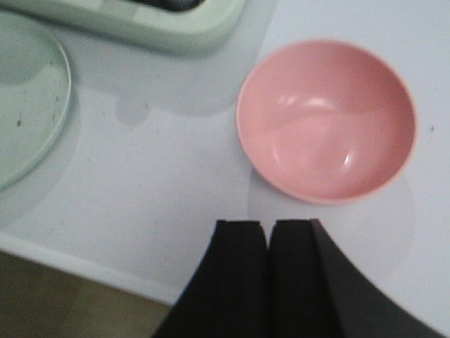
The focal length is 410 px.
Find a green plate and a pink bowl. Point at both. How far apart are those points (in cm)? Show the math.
Green plate: pixel (33, 66), depth ~ 38.2 cm
Pink bowl: pixel (326, 119), depth ~ 36.2 cm
Offset across the image ~ 27.3 cm
Depth offset = 38.2 - 36.2 = 2.0 cm
Total distance = sqrt(offset across the image**2 + depth offset**2) = sqrt(27.3**2 + 2.0**2) = 27.4 cm
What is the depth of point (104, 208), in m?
0.332
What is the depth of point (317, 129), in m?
0.358
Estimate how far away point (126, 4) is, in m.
0.342
